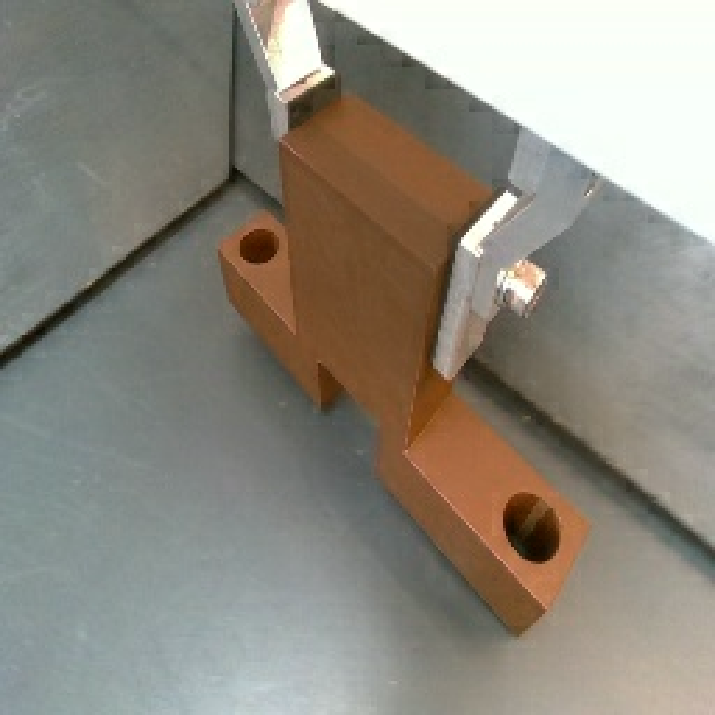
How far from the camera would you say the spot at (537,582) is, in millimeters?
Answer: About 155 millimeters.
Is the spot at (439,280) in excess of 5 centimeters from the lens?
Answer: yes
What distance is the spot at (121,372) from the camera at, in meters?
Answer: About 0.231 meters.
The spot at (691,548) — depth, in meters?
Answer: 0.179 meters from the camera.
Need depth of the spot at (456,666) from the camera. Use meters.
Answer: Somewhere near 0.161 meters.
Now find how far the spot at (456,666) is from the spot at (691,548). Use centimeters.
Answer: Somewhere around 10.6 centimeters.
